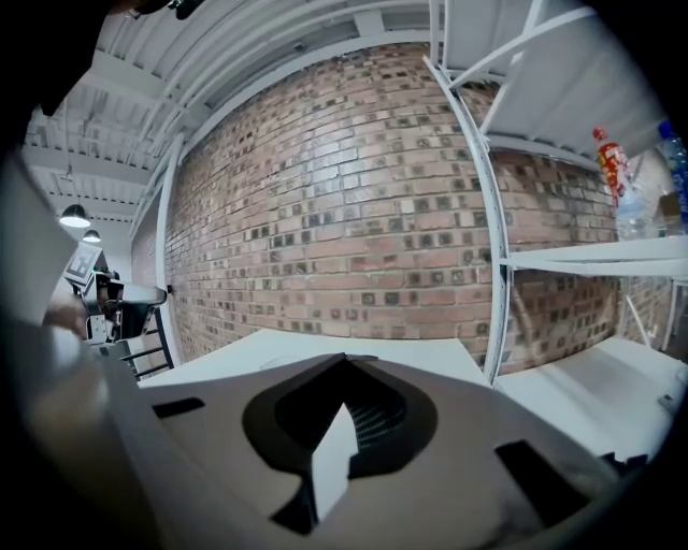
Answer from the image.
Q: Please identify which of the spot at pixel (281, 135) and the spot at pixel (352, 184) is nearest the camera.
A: the spot at pixel (352, 184)
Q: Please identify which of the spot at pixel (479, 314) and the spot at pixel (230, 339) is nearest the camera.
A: the spot at pixel (479, 314)
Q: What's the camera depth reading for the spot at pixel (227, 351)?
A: roughly 465 mm
